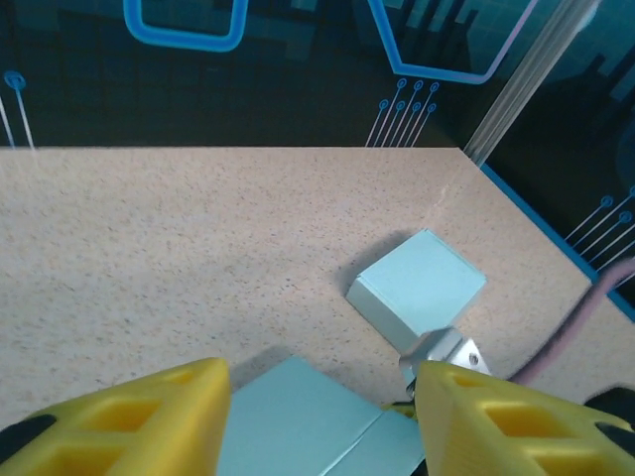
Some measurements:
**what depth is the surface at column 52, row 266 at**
That's 36.9 cm.

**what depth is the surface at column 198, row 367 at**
That's 8.3 cm.

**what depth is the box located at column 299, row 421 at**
That's 26.8 cm.

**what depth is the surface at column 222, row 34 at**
That's 46.4 cm.

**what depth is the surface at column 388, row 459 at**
That's 23.1 cm.

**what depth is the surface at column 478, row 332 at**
That's 47.3 cm.

